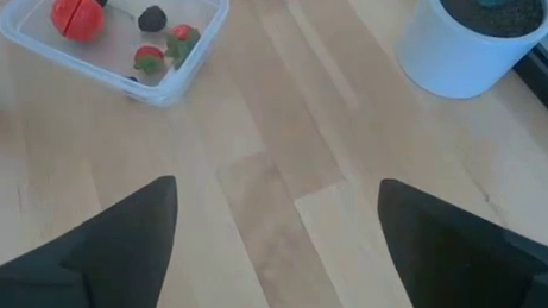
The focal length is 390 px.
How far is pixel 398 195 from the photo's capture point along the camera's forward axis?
0.101 metres

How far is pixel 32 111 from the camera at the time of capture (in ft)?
1.060

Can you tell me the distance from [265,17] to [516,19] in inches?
8.29

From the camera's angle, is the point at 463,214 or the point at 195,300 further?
the point at 195,300

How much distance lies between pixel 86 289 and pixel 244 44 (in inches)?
13.10

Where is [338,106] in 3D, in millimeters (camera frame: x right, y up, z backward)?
(56, 42, -347)

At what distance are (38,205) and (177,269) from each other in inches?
4.79

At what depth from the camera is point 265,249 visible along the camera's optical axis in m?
0.292

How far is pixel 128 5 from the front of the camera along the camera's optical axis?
0.374 metres

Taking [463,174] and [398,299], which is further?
[463,174]

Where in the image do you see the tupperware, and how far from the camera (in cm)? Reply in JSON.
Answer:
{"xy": [112, 16], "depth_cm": 36.7}

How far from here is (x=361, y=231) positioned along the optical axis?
0.303 meters

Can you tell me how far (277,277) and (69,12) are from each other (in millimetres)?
275

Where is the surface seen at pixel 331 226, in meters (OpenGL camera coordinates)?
(0.043, -0.055, -0.303)

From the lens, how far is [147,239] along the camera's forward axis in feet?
0.279

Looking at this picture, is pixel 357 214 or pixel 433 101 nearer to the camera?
pixel 357 214

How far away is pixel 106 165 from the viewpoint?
1.012ft

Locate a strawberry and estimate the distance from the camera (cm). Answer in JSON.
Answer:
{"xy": [149, 58], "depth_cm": 33.2}

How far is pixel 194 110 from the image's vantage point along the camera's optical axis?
1.101 feet
